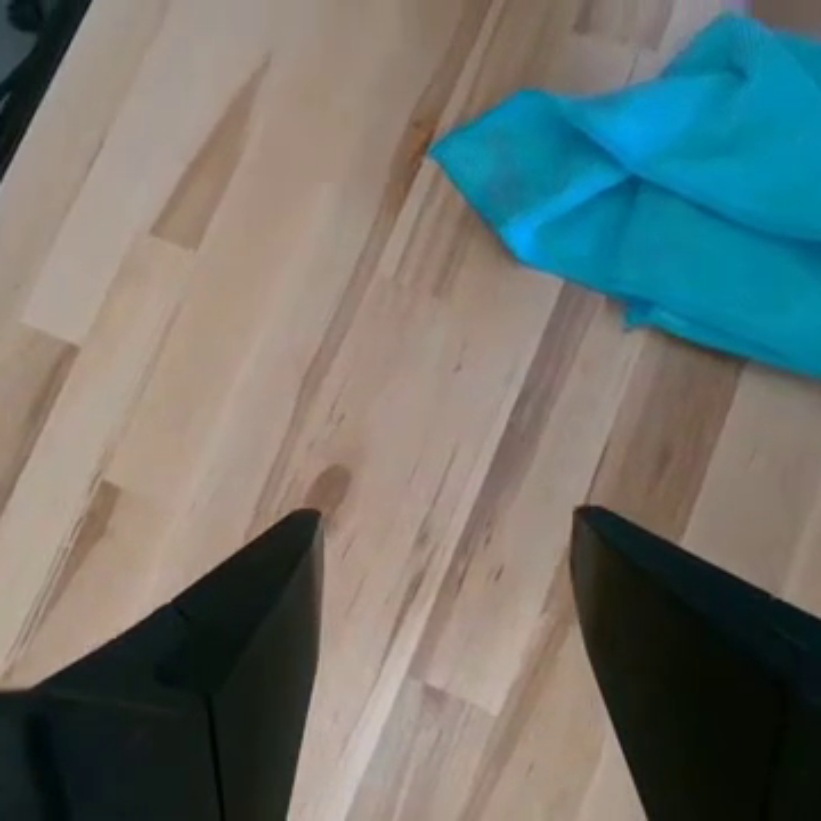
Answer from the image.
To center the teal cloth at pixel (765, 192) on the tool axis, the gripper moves 151 mm to the right and 32 mm up.
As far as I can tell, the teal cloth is 316 mm from the camera.
